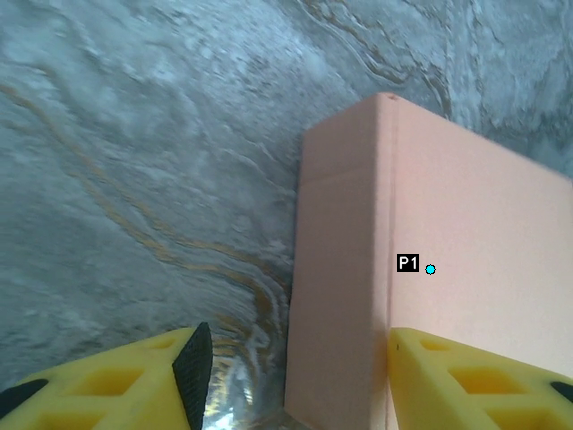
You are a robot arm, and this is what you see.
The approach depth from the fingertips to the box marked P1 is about 2cm.
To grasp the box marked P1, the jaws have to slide right.
